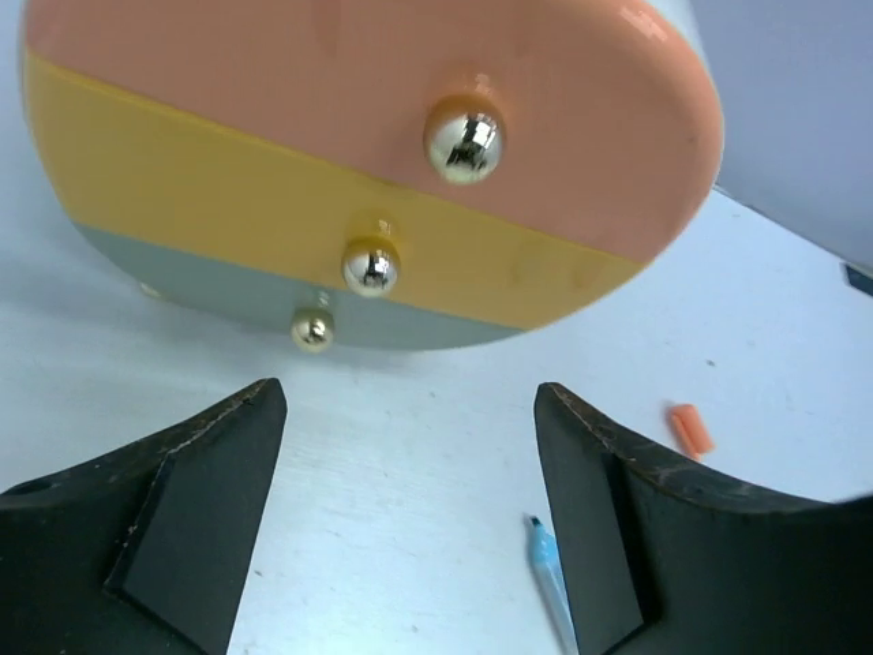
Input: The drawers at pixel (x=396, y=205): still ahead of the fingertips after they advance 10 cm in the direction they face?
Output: No
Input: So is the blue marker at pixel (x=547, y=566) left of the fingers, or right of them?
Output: right
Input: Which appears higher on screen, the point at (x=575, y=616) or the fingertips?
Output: The fingertips
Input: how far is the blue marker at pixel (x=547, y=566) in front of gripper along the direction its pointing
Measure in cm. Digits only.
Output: 1.8
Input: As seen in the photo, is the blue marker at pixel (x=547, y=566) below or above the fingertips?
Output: Below
